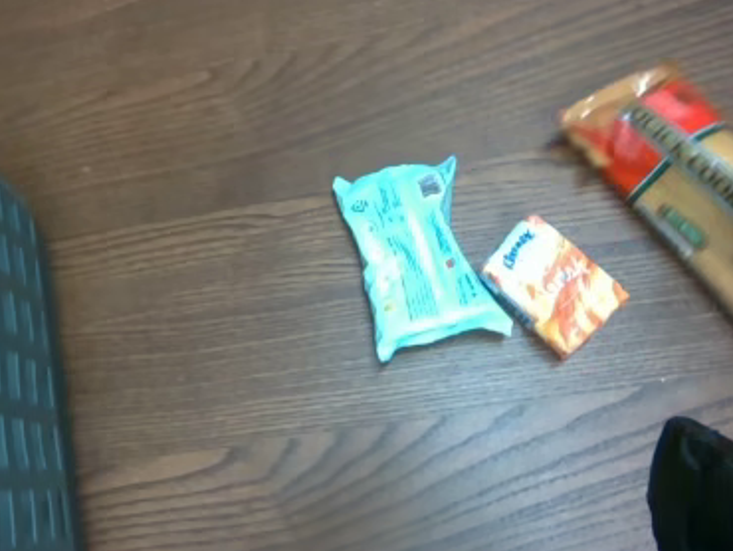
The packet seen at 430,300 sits 392 mm from the camera.
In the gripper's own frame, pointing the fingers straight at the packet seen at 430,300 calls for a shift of 80 mm right and 141 mm down.
